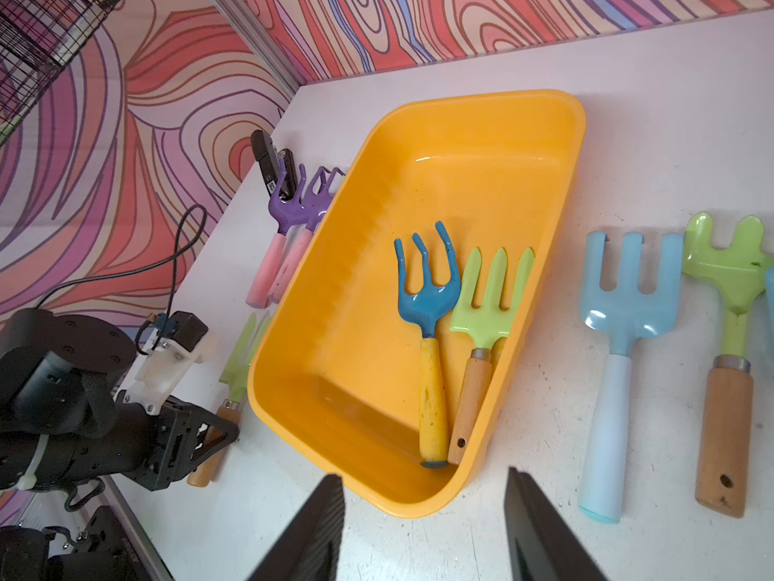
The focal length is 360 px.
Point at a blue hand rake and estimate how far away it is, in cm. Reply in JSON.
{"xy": [622, 312], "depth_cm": 26.6}
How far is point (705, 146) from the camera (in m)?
0.317
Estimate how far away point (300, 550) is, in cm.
6.7
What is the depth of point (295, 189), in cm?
58.3
